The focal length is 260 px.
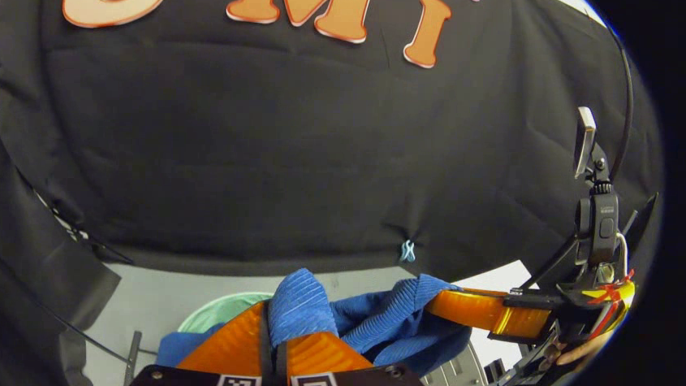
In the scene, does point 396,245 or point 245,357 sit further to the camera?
point 396,245

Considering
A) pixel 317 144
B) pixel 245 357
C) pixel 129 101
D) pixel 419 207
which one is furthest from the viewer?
pixel 419 207

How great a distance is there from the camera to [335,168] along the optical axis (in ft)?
2.646

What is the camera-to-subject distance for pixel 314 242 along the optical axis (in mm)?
1061

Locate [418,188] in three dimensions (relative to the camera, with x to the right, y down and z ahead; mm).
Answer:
(292, -19, 966)

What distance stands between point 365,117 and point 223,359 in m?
0.715

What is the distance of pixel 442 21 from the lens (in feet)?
1.803

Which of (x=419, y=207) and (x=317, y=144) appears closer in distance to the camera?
(x=317, y=144)

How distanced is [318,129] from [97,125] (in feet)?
2.059

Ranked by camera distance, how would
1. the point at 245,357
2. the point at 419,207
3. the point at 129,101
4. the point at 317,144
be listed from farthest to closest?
the point at 419,207 → the point at 317,144 → the point at 129,101 → the point at 245,357

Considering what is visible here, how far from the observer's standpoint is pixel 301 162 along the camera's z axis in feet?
2.481

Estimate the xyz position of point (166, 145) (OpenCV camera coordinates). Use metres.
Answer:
(-0.473, -0.151, 0.573)

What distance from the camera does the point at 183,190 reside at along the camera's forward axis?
2.279 ft

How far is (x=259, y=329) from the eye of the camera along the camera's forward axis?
10.5 cm

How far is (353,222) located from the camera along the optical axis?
40.10 inches

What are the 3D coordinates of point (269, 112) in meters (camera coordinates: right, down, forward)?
(-0.181, -0.237, 0.621)

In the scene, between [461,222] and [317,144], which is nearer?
[317,144]

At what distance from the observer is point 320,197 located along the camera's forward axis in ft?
2.902

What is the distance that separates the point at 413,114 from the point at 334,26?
37.2 cm

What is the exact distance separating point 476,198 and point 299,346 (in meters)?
1.193

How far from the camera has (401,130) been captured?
0.768 m

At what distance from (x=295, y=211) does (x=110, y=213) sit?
2.253 feet

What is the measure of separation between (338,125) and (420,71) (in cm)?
31.0
